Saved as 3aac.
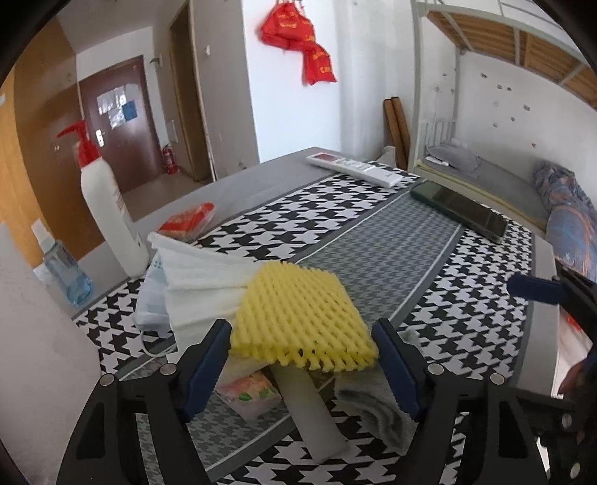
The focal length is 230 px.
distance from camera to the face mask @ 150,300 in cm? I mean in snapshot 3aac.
Looks like 11.4cm.
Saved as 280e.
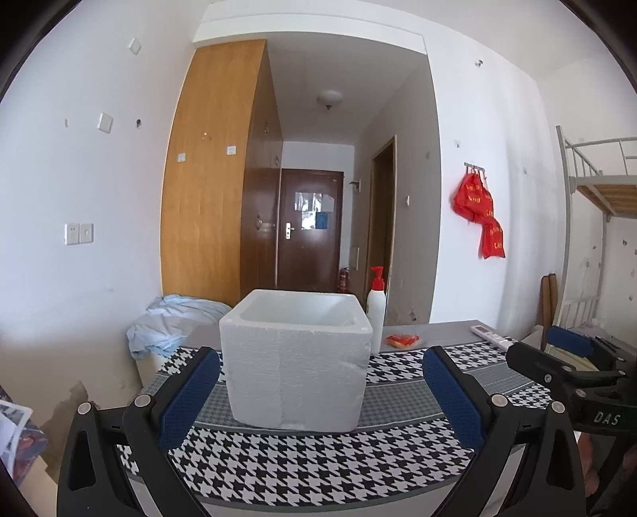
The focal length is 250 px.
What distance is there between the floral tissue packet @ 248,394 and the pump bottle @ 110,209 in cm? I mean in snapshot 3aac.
They're about 22.3cm apart.
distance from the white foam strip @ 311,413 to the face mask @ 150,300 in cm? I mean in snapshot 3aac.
About 11.9cm, straight-line.
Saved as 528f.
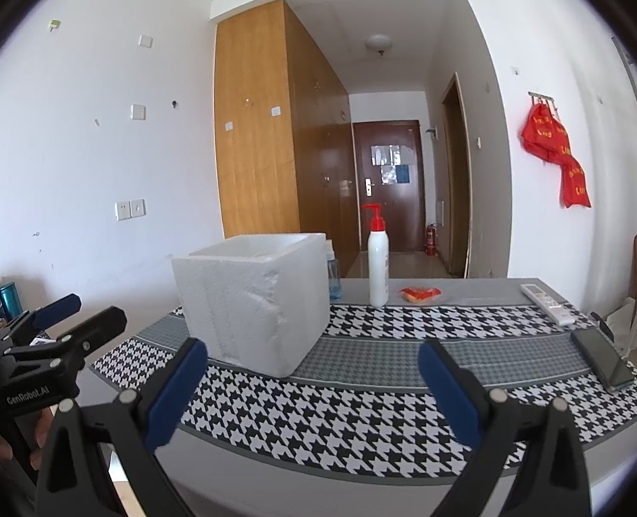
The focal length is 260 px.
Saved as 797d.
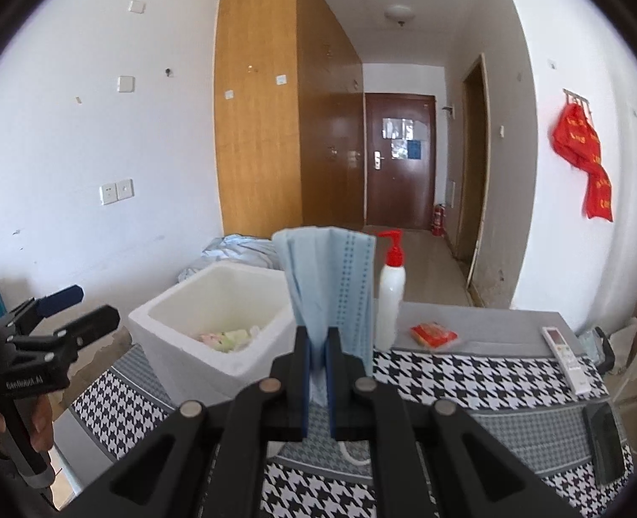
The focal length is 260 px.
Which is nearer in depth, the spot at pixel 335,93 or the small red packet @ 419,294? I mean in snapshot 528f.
The small red packet @ 419,294 is closer.
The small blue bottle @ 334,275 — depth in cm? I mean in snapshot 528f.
I'd say 54.9cm.
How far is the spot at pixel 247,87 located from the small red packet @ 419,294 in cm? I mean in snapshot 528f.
Around 170.4cm, point to point.
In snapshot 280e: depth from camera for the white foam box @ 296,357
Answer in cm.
That's 26.8cm.
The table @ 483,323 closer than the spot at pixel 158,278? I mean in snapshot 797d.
Yep.
